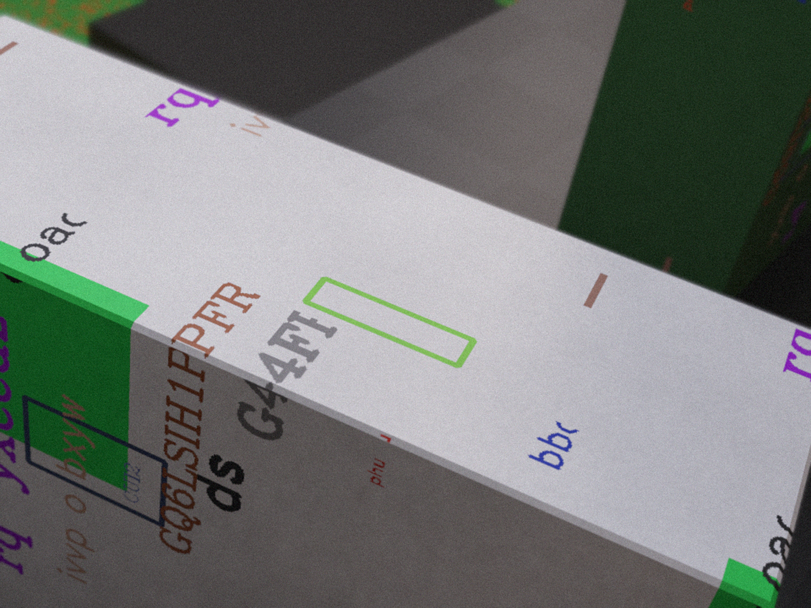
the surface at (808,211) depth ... 0.387 metres
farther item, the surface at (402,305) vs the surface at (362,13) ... the surface at (362,13)
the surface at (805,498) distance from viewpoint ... 0.310 metres
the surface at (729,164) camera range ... 0.328 metres
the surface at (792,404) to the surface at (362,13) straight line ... 1.819 metres
